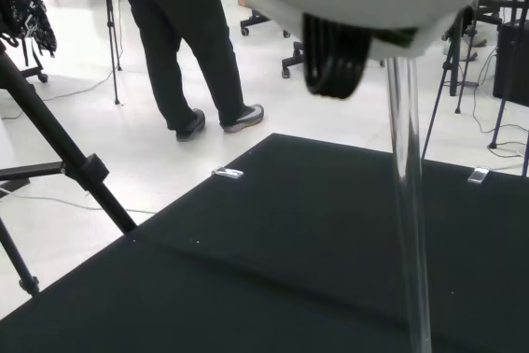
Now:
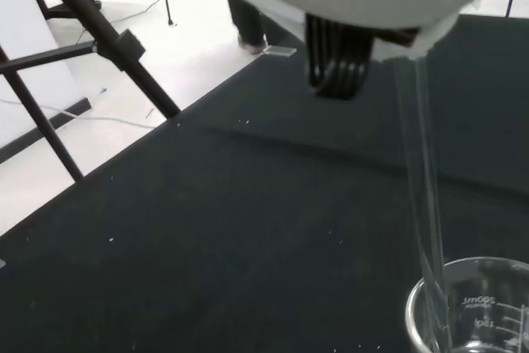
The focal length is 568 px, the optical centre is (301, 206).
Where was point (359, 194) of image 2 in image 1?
[293, 320]
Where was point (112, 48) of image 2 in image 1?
[79, 171]
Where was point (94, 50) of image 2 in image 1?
[62, 172]
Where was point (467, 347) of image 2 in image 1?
out of view
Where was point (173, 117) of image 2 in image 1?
[128, 232]
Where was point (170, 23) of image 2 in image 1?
[116, 103]
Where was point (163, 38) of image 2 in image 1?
[109, 117]
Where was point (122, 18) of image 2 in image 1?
[68, 93]
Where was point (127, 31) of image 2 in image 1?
[94, 155]
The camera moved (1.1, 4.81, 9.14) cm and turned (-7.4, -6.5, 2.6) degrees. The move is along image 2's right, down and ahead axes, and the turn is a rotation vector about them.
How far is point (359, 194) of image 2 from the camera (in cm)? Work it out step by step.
Match in image 1: (293, 320)
Lens distortion: small
Corrected for the turn = (293, 320) rotated by (7.4, 6.5, -2.6) degrees = (361, 244)
Disparity in y = 244 - 194 = 50 px
Pixels from centre = 244 - 206 = 38 px
Depth = (focal length * move down - pixels from centre * move ahead) / disparity = (568 * 4.81 - 38 * 9.14) / 50 = (2732.08 - 347.32) / 50 = 2384.76 / 50 = 47.7 cm
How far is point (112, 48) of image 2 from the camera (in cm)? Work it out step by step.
Match in image 1: (79, 171)
Lens distortion: small
Corrected for the turn = (79, 171) rotated by (7.4, 6.5, -2.6) degrees = (145, 108)
Disparity in y = 108 - 48 = 60 px
Pixels from centre = 108 - 206 = -98 px
Depth = (focal length * move down - pixels from centre * move ahead) / disparity = (568 * 4.81 - (-98) * 9.14) / 60 = (2732.08 - (-895.72)) / 60 = 3627.8 / 60 = 60.5 cm
